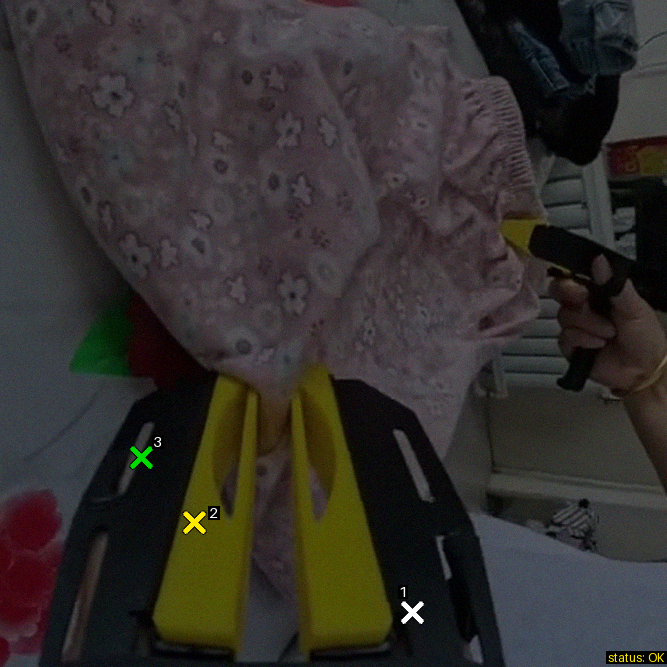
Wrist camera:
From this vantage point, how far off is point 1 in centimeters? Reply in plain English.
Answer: 6.1 centimeters, roughly.
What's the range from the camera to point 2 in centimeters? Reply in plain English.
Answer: 7.1 centimeters, roughly.
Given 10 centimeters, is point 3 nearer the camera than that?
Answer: yep
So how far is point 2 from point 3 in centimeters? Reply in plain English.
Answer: Somewhere around 1.9 centimeters.
